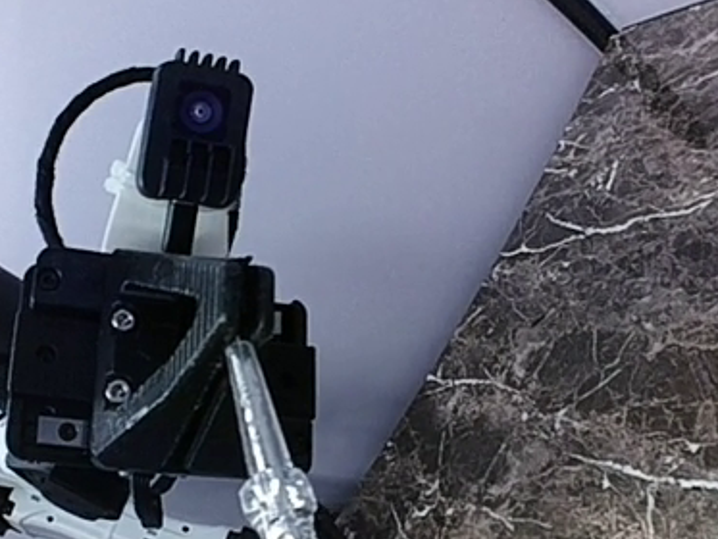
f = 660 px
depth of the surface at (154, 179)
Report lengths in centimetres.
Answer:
It's 21.4 cm away.
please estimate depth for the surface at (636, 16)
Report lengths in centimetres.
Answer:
Approximately 79.0 cm.
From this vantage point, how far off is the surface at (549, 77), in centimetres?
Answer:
Its depth is about 83.5 cm.
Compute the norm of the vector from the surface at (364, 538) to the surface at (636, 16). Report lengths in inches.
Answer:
Roughly 28.6 in.
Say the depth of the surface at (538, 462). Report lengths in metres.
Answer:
0.498 m from the camera.
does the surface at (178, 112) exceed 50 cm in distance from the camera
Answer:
no
